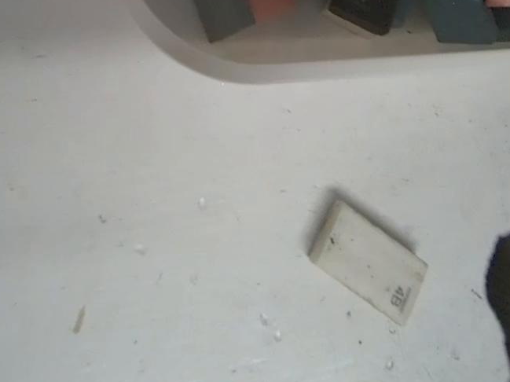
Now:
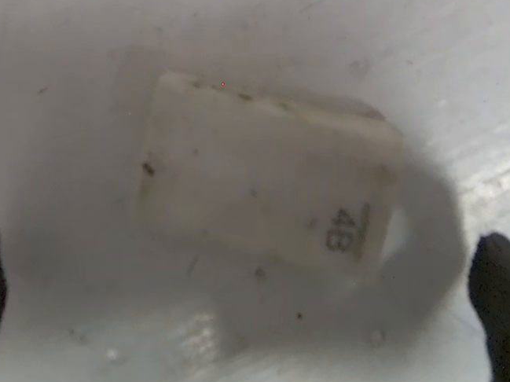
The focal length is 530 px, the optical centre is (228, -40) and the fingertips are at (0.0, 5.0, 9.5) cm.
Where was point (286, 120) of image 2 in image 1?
[386, 242]
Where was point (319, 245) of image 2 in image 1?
[388, 300]
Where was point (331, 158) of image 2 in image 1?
[400, 263]
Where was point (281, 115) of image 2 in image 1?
[385, 239]
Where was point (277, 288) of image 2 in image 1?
[355, 323]
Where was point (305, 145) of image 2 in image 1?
[391, 254]
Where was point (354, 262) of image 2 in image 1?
[400, 313]
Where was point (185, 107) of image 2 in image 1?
[353, 219]
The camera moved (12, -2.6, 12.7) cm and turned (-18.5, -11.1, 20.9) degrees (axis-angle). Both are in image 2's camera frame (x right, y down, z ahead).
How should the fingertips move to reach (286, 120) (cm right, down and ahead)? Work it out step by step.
In image 1: (386, 242)
Lens distortion: small
With the camera's turn undone = (386, 242) rotated by (18.5, 11.1, -20.9) degrees = (546, -23)
Disparity in x = 546 - 286 = 260 px
Pixels from centre = 546 - 228 = 318 px
Depth = (focal length * move right - pixels from centre * move ahead) / disparity = (530 * 12 - 318 * 12.7) / 260 = (6360 - 4038.6) / 260 = 2321.4 / 260 = 8.9 cm
Right of the camera ≈ 1.0 cm
Down from the camera ≈ 2.5 cm
From the fingertips = (right, down, depth) - fingertips = (1.0, 2.5, 8.9) - (0.0, 5.0, 9.5) = (1.0, -2.5, -0.6) cm
Would closing now pinch that exact spot? no
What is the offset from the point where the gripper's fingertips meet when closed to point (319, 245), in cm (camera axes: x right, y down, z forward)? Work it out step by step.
In image 1: (388, 300)
Lens distortion: small
With the camera's turn undone = (388, 300) rotated by (18.5, 11.1, -20.9) degrees = (560, 26)
Disparity in x = 560 - 319 = 241 px
Pixels from centre = 560 - 228 = 332 px
Depth = (focal length * move right - pixels from centre * move ahead) / disparity = (530 * 12 - 332 * 12.7) / 241 = (6360 - 4216.4) / 241 = 2143.6 / 241 = 8.9 cm
Right of the camera ≈ 1.5 cm
Down from the camera ≈ 4.5 cm
From the fingertips = (right, down, depth) - fingertips = (1.5, 4.5, 8.9) - (0.0, 5.0, 9.5) = (1.5, -0.5, -0.6) cm
Would closing now pinch that exact spot? yes
